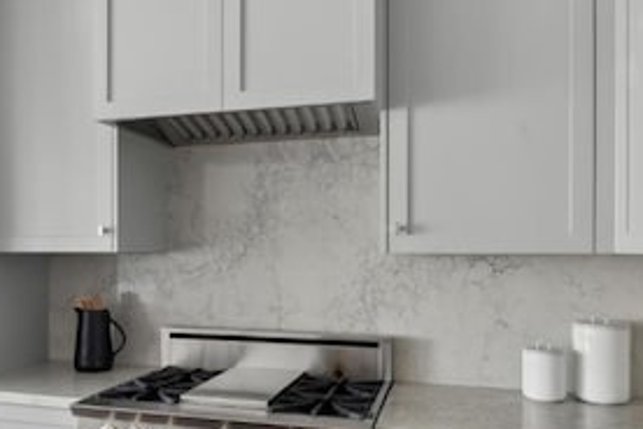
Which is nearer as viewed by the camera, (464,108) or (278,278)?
(464,108)

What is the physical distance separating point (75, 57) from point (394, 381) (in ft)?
5.40

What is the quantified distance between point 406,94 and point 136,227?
3.51ft

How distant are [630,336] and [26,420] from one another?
197cm

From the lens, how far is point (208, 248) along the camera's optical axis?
261 cm

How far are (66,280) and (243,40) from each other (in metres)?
1.36

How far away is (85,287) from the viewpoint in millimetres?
2724

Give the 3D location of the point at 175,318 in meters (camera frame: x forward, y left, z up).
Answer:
(2.62, 0.59, -0.42)

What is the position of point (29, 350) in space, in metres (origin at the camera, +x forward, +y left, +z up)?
(2.62, 1.22, -0.57)

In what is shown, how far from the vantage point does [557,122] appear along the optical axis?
81.6 inches

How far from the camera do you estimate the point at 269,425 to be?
1.84 meters

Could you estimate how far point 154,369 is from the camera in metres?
2.57

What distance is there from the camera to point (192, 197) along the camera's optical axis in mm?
2641

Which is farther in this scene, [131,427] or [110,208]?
[110,208]

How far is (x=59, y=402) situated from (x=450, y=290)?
1389 millimetres

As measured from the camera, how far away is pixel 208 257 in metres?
2.61

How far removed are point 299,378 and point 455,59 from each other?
1.14m

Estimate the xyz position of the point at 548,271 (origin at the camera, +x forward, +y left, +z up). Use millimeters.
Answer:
(2376, -745, -198)

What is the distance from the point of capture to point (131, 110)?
217cm

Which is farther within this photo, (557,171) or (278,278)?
(278,278)

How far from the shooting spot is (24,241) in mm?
2397
